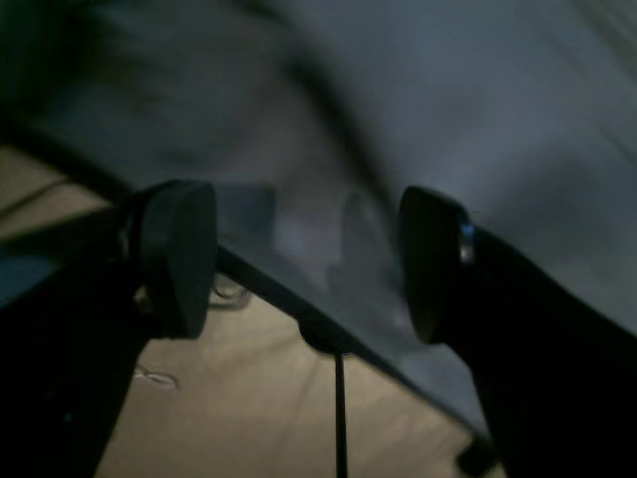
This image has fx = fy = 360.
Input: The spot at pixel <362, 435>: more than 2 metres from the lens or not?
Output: Nope.
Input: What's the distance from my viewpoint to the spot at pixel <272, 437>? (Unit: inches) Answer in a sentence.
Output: From where the picture was taken, the spot at pixel <272, 437> is about 45 inches away.
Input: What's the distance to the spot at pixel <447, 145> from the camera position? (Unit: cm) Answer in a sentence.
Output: The estimated depth of the spot at pixel <447, 145> from the camera is 16 centimetres.
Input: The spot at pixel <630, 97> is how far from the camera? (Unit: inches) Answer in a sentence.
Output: The distance between the lens and the spot at pixel <630, 97> is 6 inches.
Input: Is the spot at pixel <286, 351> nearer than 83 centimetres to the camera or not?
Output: Nope.
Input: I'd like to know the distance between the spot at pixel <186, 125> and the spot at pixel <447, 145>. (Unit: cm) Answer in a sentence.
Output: Going straight from the spot at pixel <186, 125> to the spot at pixel <447, 145> covers 12 centimetres.
